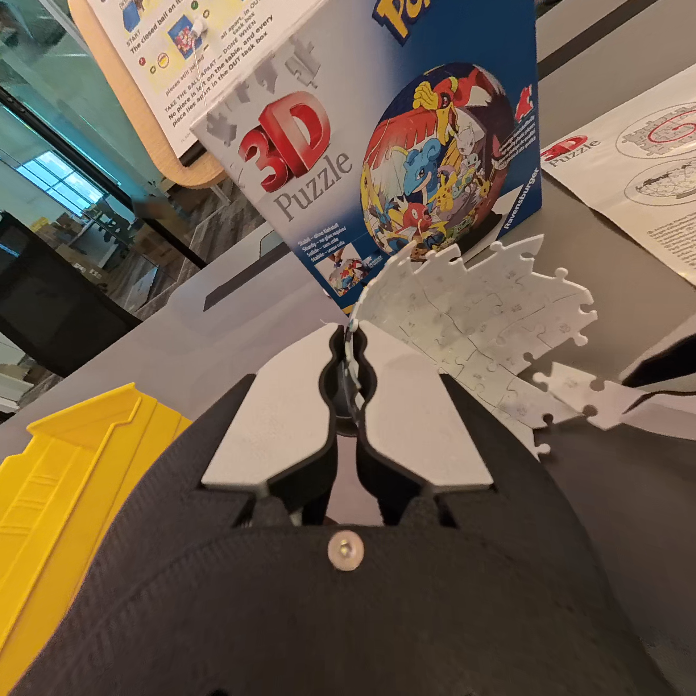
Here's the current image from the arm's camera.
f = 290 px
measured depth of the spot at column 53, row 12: 95 inches
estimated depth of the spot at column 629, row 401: 5 inches
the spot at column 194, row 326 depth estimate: 20 inches
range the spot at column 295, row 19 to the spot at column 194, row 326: 17 inches
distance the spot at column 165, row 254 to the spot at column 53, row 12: 80 inches
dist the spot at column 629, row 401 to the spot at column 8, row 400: 227 inches
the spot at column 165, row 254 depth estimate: 145 inches
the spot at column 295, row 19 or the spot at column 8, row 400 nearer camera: the spot at column 295, row 19
